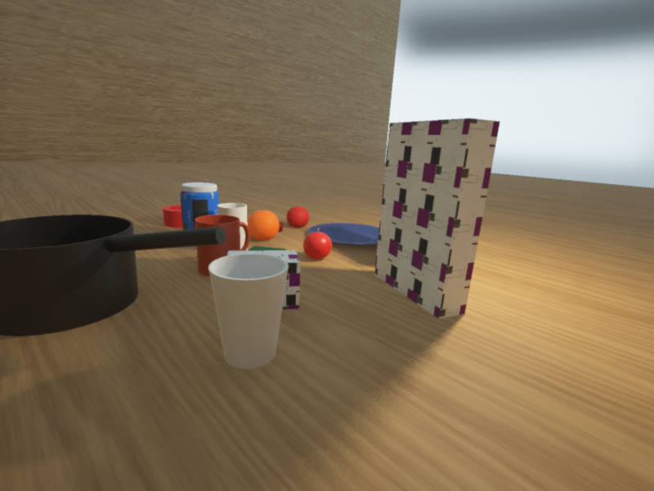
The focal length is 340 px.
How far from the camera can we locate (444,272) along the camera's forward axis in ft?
1.694

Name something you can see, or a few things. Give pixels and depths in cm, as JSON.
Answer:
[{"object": "cup", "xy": [248, 306], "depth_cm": 36.2}, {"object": "box", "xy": [434, 209], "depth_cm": 52.8}, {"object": "pot", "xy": [76, 269], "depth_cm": 43.9}, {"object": "plate", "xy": [348, 232], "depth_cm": 101.7}]

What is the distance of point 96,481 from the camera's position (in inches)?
10.15

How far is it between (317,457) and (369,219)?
99.7cm

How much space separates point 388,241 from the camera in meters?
0.650

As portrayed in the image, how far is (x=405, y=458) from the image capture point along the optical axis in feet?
0.956

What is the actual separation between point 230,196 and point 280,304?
4.137 ft

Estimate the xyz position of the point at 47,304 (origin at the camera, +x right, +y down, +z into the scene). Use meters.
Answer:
(-0.350, 0.073, 0.430)

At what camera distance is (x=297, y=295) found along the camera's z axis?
0.535 metres

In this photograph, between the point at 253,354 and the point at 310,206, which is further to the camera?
the point at 310,206

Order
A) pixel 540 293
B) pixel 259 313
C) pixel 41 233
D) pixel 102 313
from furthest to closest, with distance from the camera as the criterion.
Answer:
pixel 540 293 → pixel 41 233 → pixel 102 313 → pixel 259 313

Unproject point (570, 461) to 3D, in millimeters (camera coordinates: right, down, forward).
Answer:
(210, 187, 297)

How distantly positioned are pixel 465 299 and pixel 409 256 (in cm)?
11.1

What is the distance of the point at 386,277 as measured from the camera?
66.5cm

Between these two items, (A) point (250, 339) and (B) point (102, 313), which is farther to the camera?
(B) point (102, 313)

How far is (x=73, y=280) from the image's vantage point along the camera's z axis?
1.440 feet

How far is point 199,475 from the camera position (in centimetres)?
26.7

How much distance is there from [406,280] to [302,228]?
20.05 inches
